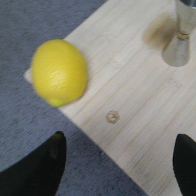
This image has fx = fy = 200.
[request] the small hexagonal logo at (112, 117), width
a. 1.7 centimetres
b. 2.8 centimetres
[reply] a
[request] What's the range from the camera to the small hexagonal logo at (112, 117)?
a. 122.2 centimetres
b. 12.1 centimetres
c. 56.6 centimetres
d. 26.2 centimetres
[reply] d
